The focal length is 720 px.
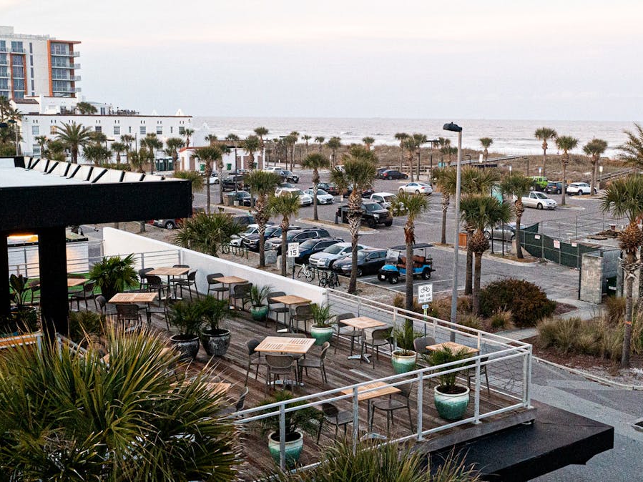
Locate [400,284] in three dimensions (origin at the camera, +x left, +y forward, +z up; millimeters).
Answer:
(-3458, 31689, -1890)

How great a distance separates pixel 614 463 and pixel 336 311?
769 cm

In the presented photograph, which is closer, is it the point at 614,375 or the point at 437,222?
the point at 614,375

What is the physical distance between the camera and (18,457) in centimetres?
565

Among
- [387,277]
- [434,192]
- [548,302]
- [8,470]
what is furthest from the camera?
[434,192]

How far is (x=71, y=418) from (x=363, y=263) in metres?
27.3

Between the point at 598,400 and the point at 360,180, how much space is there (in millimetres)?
13725

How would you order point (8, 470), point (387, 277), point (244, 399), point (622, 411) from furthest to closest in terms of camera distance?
point (387, 277), point (622, 411), point (244, 399), point (8, 470)

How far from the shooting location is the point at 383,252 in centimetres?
3363

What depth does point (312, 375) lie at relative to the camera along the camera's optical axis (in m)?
12.7

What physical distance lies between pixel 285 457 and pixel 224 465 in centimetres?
283

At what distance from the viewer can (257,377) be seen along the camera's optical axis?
12315 mm

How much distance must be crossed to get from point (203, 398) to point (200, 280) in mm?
13376

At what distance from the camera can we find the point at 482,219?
2698 cm

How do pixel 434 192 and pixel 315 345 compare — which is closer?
pixel 315 345

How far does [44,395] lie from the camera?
6037 millimetres

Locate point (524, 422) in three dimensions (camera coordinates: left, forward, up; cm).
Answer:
(-325, 1174, -291)

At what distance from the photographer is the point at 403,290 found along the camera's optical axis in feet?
99.7

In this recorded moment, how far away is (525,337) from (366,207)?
2542cm

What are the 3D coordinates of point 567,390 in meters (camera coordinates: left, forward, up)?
(-6.44, 19.22, -3.91)

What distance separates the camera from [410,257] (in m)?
26.0

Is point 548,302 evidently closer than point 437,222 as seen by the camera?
Yes

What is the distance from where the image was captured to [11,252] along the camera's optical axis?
22.5 m
